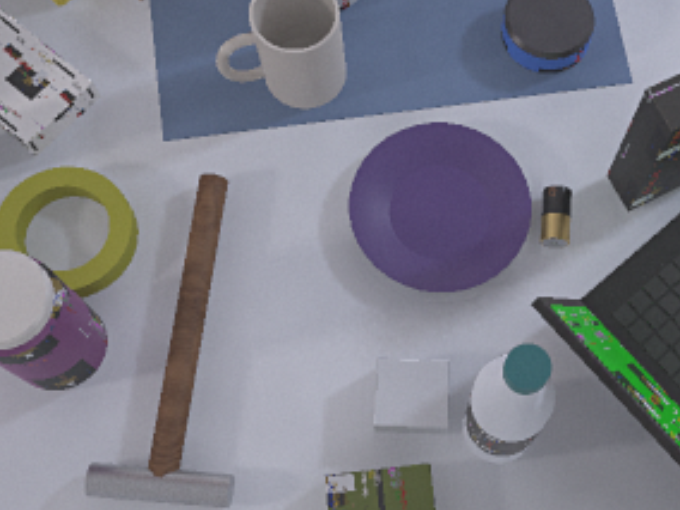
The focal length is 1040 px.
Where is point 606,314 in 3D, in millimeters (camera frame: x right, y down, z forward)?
(230, 52, 876)

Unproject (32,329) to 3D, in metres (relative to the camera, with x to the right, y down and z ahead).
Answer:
(-0.211, 0.053, 0.766)

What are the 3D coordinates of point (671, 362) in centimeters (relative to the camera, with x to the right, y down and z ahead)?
(28.3, 9.2, 85.7)

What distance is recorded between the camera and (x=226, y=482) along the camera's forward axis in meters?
0.84

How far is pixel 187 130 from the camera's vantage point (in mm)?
967

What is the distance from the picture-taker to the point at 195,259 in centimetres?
90.1

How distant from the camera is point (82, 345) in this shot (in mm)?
846

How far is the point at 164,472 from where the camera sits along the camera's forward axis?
0.84 metres

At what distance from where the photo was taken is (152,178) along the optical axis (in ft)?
3.13

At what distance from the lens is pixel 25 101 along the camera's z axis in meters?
0.96

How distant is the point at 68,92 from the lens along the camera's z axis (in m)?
0.96

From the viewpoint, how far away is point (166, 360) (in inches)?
35.45
